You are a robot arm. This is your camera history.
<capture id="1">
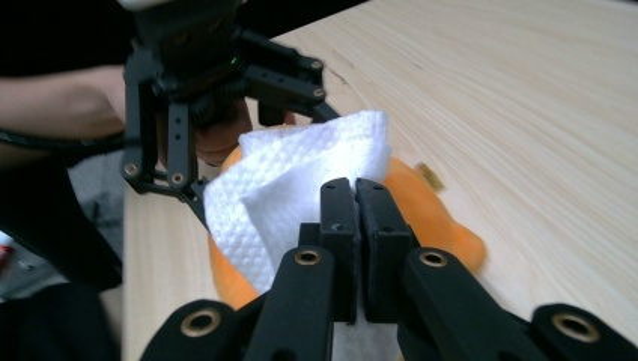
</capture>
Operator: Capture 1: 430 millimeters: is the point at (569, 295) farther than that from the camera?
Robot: no
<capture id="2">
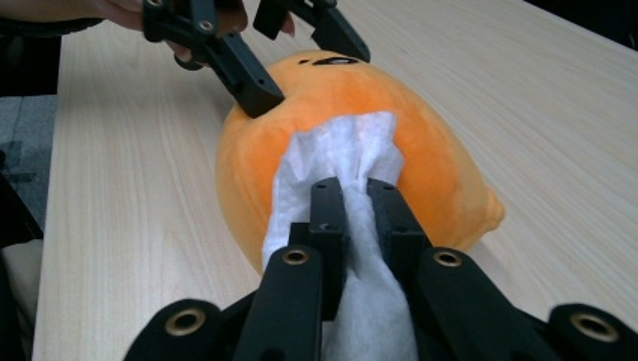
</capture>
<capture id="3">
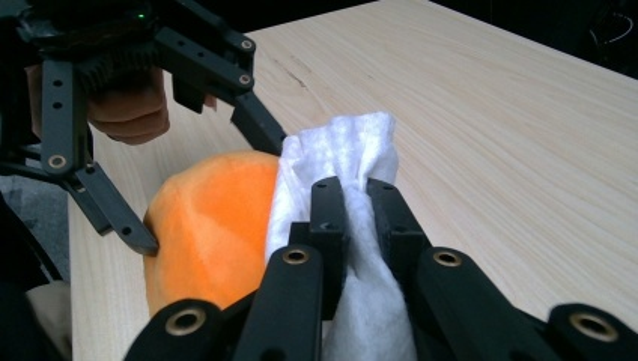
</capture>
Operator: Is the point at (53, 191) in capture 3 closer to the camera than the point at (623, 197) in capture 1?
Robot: no
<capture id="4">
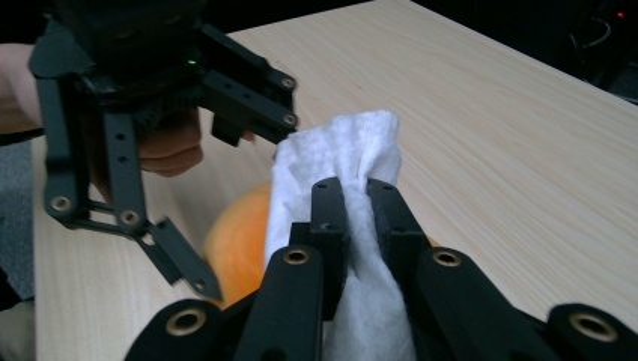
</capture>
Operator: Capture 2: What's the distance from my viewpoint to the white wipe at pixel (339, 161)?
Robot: ~113 millimeters
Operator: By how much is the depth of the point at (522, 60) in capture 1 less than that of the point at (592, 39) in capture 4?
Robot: 1053 millimeters
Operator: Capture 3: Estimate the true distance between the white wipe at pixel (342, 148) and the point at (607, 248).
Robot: ~232 millimeters
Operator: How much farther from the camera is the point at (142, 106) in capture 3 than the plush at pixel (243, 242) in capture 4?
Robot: 76 millimeters
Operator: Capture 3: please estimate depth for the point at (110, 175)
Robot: ~304 millimeters
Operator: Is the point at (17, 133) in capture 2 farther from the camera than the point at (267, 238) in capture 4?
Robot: yes
